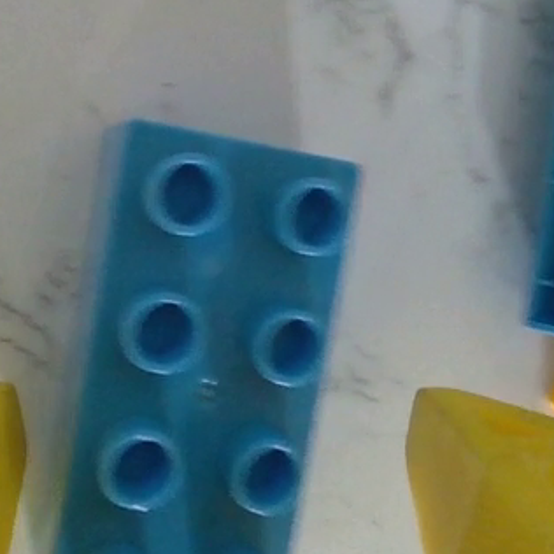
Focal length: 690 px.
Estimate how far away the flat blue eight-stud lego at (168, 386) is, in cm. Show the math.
Actual span ~ 2.9 cm
Edges: (80, 374), (314, 407)
Span in the image = sqrt((314 - 80)**2 + (407 - 374)**2) = 236 px
Distance = focal length * actual span / span in the image = 690 * 2.9 / 236 = 8.5 cm
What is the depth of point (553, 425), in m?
0.078
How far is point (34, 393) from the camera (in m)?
0.098
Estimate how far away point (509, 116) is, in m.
0.118
